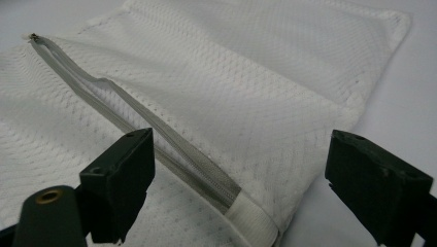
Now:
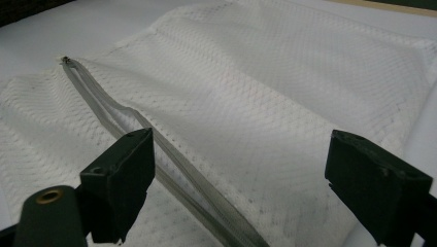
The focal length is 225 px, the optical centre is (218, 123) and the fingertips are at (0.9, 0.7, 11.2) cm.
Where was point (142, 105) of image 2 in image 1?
[118, 77]
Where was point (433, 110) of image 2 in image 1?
[393, 71]
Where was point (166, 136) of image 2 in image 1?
[148, 106]
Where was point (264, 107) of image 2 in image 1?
[238, 75]
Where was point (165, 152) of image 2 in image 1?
[150, 125]
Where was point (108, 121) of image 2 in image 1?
[83, 91]
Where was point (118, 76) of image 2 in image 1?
[91, 52]
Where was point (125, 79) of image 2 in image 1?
[99, 55]
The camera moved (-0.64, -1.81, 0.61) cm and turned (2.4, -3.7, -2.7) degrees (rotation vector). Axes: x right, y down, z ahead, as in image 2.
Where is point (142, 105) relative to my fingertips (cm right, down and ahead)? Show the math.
In image 1: (118, 77)
Lens distortion: small
Corrected for the turn = (118, 77) rotated by (-2.4, 3.7, 2.7) degrees = (138, 84)
Disparity in y = 84 - 105 = -21 px
Pixels from centre = 84 - 123 = -39 px
Depth = (focal length * move down - pixels from centre * move ahead) / disparity = (225 * (-1.81) - (-39) * 0.61) / (-21) = (-407.25 - (-23.79)) / (-21) = -383.46 / (-21) = 18.3 cm
Right of the camera = (x - centre x) * depth / focal length = (142 - 218) * 18.3 / 225 = -6.2 cm
Down from the camera = (y - centre y) * depth / focal length = (105 - 123) * 18.3 / 225 = -1.5 cm
Offset = (right, down, depth) - fingertips = (-6.2, -1.5, 18.3) - (0.9, 0.7, 11.2) = (-7.1, -2.2, 7.1) cm
Between the fingers? no
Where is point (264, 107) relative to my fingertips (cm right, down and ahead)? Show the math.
In image 1: (238, 75)
Lens distortion: small
Corrected for the turn = (238, 75) rotated by (-2.4, 3.7, 2.7) degrees = (255, 86)
Disparity in y = 86 - 107 = -21 px
Pixels from centre = 86 - 123 = -37 px
Depth = (focal length * move down - pixels from centre * move ahead) / disparity = (225 * (-1.81) - (-37) * 0.61) / (-21) = (-407.25 - (-22.57)) / (-21) = -384.68 / (-21) = 18.3 cm
Right of the camera = (x - centre x) * depth / focal length = (264 - 218) * 18.3 / 225 = 3.7 cm
Down from the camera = (y - centre y) * depth / focal length = (107 - 123) * 18.3 / 225 = -1.3 cm
Offset = (right, down, depth) - fingertips = (3.7, -1.3, 18.3) - (0.9, 0.7, 11.2) = (2.8, -2.0, 7.1) cm
Between the fingers? no
